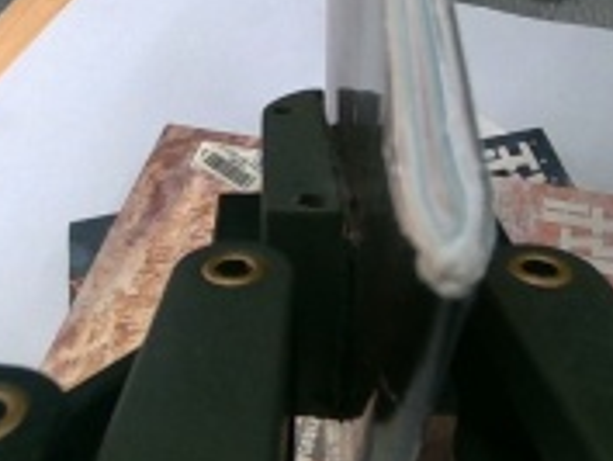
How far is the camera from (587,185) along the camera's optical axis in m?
0.419

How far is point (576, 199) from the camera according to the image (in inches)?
14.75

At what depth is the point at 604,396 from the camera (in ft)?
0.195

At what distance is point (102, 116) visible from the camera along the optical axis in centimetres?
47.5

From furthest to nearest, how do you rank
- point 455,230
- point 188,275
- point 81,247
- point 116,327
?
point 81,247
point 116,327
point 188,275
point 455,230

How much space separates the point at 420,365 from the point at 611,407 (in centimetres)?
1.4

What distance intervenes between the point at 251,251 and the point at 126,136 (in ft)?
1.318

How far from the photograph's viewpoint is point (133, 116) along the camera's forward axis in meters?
0.473

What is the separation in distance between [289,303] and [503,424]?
2.3cm

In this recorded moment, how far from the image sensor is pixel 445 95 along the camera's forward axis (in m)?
0.056

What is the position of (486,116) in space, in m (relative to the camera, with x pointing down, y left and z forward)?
(-0.070, -0.109, 0.452)

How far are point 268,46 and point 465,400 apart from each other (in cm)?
44.6

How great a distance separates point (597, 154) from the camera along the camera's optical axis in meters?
0.431

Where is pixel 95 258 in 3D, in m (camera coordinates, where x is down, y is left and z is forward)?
(0.013, 0.106, 0.379)

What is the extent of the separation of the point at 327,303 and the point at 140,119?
15.98 inches

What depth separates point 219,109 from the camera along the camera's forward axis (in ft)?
1.547

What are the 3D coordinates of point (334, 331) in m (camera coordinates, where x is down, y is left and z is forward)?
(0.011, -0.003, 0.089)

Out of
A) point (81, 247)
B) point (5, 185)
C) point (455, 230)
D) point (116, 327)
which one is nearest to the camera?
point (455, 230)

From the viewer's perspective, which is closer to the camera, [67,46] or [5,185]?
[5,185]

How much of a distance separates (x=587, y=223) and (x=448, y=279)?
13.27 inches

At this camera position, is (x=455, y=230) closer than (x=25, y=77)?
Yes

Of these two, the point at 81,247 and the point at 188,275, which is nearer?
the point at 188,275

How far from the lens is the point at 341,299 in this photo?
0.287ft
